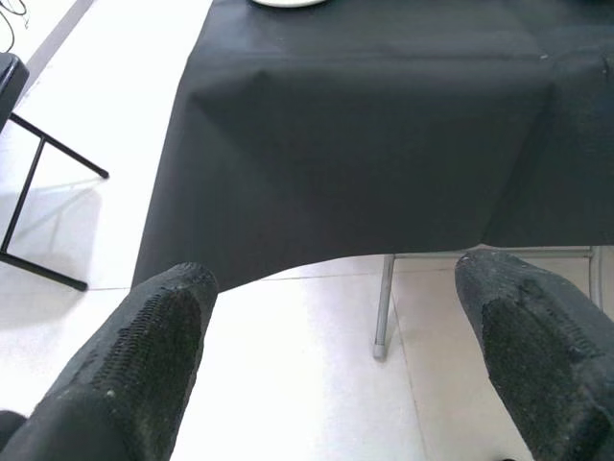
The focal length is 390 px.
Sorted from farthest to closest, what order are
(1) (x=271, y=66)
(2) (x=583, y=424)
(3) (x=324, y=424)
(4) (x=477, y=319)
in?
(3) (x=324, y=424) > (1) (x=271, y=66) > (4) (x=477, y=319) > (2) (x=583, y=424)

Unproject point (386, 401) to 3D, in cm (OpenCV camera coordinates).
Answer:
(18.6, 42.1, 95.4)

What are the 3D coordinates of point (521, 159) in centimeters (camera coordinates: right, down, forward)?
(17.9, -5.9, 33.0)

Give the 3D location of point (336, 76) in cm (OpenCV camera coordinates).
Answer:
(1.9, -11.2, 28.7)

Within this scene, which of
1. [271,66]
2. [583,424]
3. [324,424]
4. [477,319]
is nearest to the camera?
[583,424]

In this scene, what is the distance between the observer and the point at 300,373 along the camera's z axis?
104.2 centimetres

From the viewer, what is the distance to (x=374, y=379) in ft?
3.270

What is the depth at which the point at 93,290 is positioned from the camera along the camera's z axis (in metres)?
1.314

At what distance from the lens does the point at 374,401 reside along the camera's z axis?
95.8 centimetres

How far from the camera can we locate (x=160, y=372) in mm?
69

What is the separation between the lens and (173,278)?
0.087m

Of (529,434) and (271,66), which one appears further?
(271,66)

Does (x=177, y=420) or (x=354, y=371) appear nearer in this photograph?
(x=177, y=420)

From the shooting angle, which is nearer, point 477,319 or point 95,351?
point 95,351

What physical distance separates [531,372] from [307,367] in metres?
1.041

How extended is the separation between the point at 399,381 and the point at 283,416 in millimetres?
303

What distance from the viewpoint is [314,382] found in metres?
1.018

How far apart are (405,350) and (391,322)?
0.089 m

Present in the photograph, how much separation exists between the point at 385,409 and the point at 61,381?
0.997 metres

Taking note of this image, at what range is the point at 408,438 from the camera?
0.888m

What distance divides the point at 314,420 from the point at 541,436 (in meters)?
0.984

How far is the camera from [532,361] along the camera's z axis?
6.9 cm
